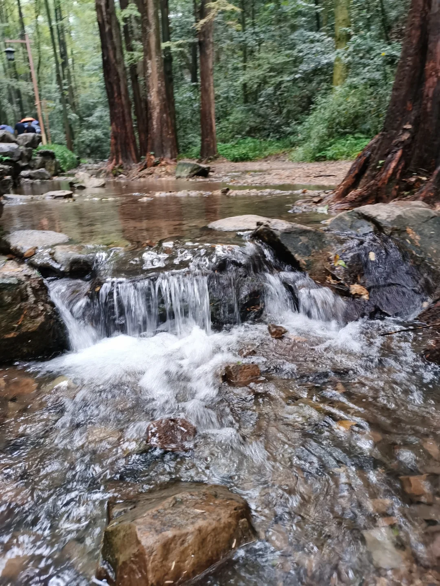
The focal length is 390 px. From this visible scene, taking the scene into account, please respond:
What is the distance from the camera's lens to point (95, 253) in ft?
15.8

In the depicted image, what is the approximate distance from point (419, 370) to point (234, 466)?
1.75 m

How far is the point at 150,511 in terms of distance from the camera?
174cm

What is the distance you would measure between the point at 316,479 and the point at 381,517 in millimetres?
354

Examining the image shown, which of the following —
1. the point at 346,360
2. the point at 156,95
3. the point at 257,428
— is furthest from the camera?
the point at 156,95

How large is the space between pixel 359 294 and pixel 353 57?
14.3 metres

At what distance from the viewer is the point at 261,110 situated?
2191 centimetres

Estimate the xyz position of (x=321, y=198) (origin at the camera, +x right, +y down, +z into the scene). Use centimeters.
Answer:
(189, -176, 720)

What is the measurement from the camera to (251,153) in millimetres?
19297

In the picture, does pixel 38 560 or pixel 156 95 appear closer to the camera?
pixel 38 560

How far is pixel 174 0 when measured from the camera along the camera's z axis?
78.6 ft

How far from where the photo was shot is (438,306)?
388 cm

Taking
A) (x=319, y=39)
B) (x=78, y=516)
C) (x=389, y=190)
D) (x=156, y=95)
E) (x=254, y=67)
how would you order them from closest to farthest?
(x=78, y=516)
(x=389, y=190)
(x=156, y=95)
(x=319, y=39)
(x=254, y=67)

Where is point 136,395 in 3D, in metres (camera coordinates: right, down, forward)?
(-0.66, 0.80, 3.04)

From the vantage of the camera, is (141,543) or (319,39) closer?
(141,543)

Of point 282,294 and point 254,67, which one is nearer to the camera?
point 282,294

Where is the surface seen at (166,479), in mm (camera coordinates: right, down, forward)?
(-298, 1032, 2133)

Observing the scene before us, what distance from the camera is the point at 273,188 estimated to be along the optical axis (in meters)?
9.69

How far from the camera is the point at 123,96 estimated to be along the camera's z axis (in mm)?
15914

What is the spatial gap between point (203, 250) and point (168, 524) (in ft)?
11.4

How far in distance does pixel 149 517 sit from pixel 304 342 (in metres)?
2.35

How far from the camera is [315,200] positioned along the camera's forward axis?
23.6 ft

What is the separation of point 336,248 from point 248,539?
3.52 meters
